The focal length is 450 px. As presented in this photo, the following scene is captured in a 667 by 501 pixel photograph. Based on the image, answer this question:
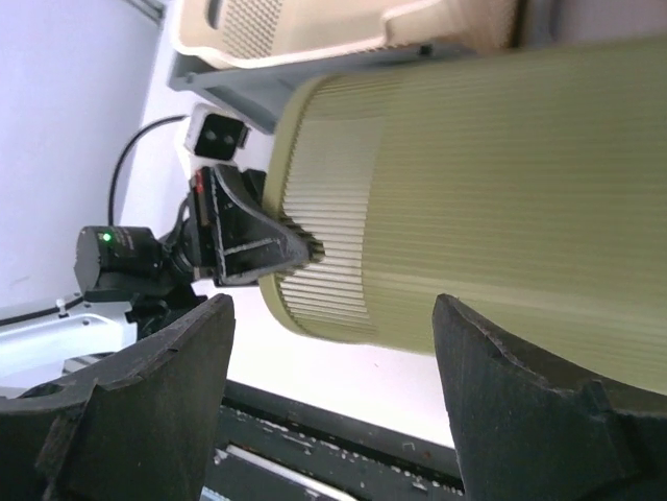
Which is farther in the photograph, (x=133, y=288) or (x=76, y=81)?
(x=76, y=81)

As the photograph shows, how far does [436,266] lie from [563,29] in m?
0.397

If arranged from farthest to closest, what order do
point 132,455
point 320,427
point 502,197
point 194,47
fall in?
point 320,427 > point 194,47 > point 502,197 > point 132,455

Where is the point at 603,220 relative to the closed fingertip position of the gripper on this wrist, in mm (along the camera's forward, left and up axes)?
(75, -137, 32)

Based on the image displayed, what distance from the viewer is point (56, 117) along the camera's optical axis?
83.3 cm

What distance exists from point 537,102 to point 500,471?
0.747 feet

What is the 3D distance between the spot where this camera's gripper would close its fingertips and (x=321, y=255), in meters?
0.178

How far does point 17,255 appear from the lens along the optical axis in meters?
0.800

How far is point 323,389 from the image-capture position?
0.584 metres

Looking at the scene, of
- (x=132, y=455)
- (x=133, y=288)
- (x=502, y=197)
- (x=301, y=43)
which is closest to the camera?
(x=132, y=455)

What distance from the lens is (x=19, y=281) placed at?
808 millimetres

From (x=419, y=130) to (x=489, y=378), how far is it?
23.2 centimetres

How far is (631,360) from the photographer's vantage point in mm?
221

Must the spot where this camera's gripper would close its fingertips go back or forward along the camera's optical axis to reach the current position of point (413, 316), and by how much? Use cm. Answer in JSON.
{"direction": "forward", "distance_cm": 14.5}

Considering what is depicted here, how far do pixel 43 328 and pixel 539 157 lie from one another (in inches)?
16.35

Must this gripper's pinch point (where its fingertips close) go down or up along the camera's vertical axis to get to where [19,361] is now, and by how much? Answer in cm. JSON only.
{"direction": "down", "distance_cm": 8.0}

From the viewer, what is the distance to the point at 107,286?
0.382m

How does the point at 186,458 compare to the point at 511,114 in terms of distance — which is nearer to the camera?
the point at 186,458

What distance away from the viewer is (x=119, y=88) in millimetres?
930

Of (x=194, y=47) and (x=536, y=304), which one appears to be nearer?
(x=536, y=304)

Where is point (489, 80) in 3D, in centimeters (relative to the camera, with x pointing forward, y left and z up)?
(28.2, -9.9, 10.7)

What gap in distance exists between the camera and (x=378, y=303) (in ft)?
1.006

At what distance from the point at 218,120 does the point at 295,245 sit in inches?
5.60

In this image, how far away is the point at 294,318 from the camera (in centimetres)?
35.8

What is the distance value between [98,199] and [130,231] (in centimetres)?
59.6

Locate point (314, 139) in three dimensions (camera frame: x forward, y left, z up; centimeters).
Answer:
(34.6, 1.5, 8.5)

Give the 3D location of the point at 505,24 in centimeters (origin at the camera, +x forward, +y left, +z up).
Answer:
(44.3, -17.2, 22.5)
